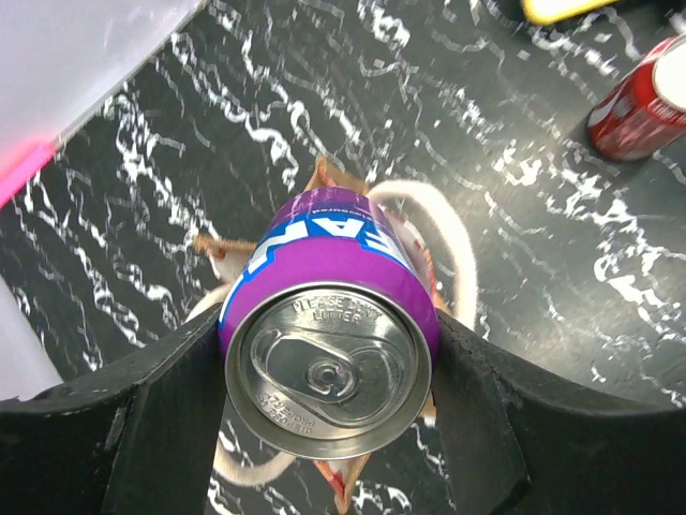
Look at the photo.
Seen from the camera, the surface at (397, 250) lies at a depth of 13 cm.
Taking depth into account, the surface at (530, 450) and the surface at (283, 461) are 44 cm apart.
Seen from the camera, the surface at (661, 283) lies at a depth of 37 cm.
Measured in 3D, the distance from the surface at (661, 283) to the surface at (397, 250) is 36 cm.
